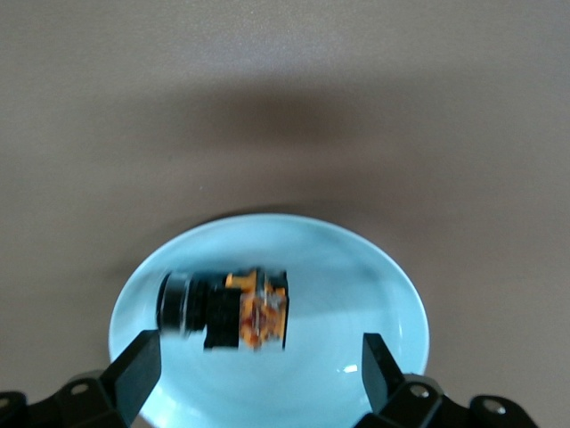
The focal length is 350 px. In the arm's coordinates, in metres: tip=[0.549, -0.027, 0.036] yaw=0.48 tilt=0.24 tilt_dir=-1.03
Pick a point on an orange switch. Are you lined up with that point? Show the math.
Orange switch: pixel (234, 308)
Going straight down, the gripper lands at: (265, 319)
Error right in the picture ≈ -0.016 m
Error up in the picture ≈ 0.006 m
Picture right, in the arm's axes = (cos(yaw), sin(yaw)) = (cos(0.48), sin(0.48)) = (0.887, 0.462)
Picture up, in the arm's axes = (-sin(yaw), cos(yaw)) = (-0.462, 0.887)
Move = error right * picture right + error up * picture up = -0.016 * (0.887, 0.462) + 0.006 * (-0.462, 0.887) = (-0.017, -0.002) m
New position = tip + move = (0.549, -0.027) + (-0.017, -0.002) = (0.532, -0.029) m
Length of the move = sqrt((-0.017)^2 + (-0.002)^2) = 0.017 m
Lined up (within 0.02 m)? 0.017 < 0.02, so yes
